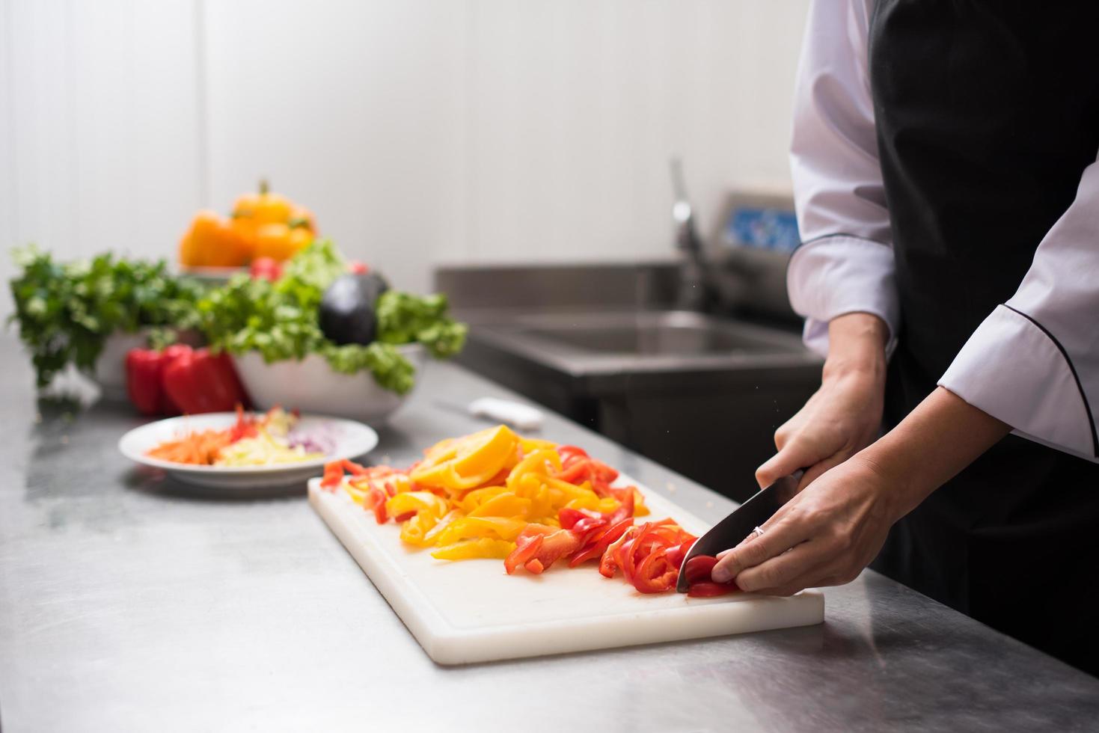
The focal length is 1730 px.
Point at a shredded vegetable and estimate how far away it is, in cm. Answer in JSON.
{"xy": [239, 443], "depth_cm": 169.4}
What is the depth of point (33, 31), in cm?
251.8
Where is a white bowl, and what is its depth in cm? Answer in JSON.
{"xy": [321, 386], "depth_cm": 183.5}
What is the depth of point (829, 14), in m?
1.644
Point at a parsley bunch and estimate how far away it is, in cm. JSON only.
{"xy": [93, 304], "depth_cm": 196.2}
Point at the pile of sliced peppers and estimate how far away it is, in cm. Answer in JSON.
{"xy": [519, 508], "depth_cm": 142.4}
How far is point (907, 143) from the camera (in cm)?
152.8
